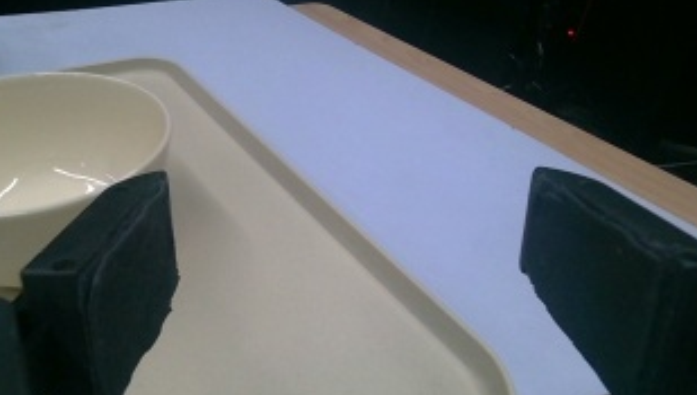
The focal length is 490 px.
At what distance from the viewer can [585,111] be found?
1.95 m

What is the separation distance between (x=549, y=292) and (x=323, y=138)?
281 millimetres

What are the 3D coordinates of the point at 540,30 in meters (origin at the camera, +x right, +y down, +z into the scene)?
(0.685, -0.602, 1.789)

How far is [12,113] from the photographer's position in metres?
0.24

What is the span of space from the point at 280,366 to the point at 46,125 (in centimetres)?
18.6

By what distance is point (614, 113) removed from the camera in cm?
182.5

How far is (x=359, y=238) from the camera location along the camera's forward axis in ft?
0.86

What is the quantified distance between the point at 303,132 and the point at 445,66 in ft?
0.87

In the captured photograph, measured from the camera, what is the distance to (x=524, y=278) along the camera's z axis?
0.900 feet

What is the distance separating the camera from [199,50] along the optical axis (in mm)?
461

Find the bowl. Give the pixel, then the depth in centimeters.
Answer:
(10, 170), 25.4 centimeters

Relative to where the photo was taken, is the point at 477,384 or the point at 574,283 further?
the point at 477,384

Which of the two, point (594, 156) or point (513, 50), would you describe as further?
point (513, 50)

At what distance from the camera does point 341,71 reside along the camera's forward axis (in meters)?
0.46

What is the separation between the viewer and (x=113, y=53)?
434mm

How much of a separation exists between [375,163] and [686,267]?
11.11 inches

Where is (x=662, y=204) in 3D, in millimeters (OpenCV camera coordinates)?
(236, 4, 391)

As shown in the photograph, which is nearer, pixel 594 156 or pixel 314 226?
pixel 314 226
